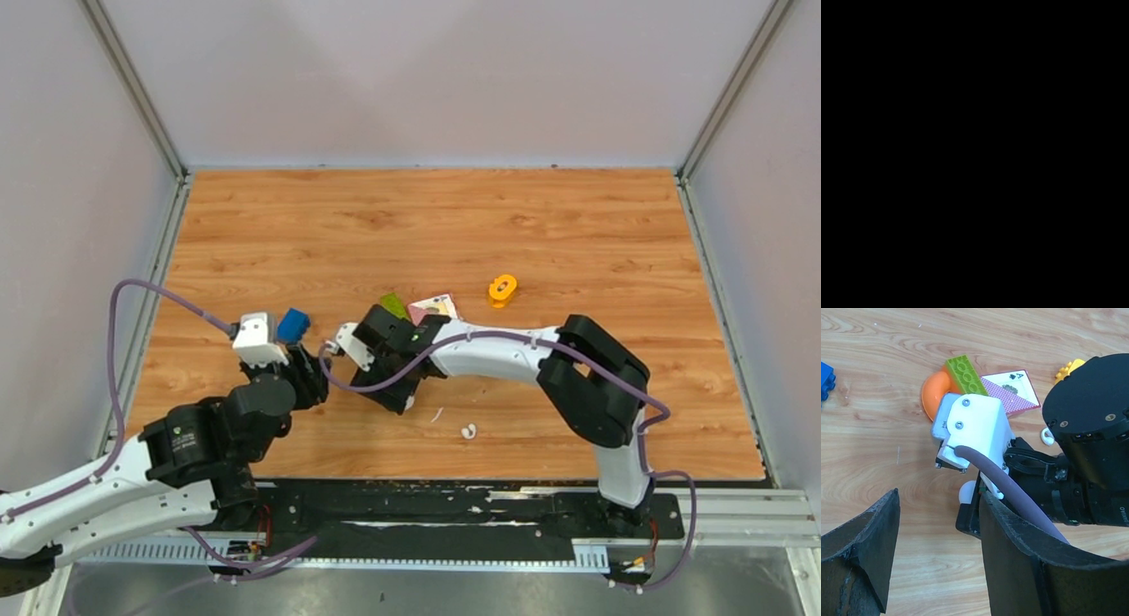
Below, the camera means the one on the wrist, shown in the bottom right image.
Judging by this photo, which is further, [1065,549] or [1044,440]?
[1044,440]

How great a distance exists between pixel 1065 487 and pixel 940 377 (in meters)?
0.23

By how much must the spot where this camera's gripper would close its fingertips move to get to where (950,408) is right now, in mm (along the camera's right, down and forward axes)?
(1, -58, 55)

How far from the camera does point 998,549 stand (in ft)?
0.34

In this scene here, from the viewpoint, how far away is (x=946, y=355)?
15.67 inches

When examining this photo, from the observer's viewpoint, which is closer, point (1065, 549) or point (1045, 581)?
point (1045, 581)

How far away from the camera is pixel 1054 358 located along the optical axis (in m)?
0.51

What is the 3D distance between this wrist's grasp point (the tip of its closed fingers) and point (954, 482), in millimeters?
200

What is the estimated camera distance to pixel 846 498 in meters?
0.28

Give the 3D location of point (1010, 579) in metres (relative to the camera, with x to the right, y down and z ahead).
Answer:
(0.011, 0.037, 0.089)

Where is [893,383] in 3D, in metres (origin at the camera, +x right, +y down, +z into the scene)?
(-0.104, -0.101, 0.347)

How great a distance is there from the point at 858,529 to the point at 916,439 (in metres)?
0.26

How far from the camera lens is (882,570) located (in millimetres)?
100

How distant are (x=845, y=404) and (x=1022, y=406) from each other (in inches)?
9.43

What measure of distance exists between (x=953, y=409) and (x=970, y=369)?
195mm

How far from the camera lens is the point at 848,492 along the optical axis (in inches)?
11.21

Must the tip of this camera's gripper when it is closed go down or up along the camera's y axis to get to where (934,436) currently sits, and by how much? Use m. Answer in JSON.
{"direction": "up", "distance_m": 0.037}

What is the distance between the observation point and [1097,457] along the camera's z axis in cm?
15.0

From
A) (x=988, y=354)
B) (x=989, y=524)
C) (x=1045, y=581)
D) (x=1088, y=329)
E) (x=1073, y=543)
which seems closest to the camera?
(x=1045, y=581)

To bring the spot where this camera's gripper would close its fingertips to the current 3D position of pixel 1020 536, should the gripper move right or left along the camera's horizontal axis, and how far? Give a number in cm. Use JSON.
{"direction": "right", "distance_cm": 3.4}

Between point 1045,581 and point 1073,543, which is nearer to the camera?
point 1045,581

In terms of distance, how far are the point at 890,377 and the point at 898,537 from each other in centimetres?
20.0

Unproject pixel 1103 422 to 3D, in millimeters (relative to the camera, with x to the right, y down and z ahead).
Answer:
(58, -18, 135)

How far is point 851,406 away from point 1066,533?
13.14 inches

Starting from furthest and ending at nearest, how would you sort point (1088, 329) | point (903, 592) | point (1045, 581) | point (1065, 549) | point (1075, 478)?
point (1088, 329) → point (903, 592) → point (1075, 478) → point (1065, 549) → point (1045, 581)

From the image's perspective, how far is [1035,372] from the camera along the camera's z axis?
47.4 cm

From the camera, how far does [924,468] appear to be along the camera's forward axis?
0.33 m
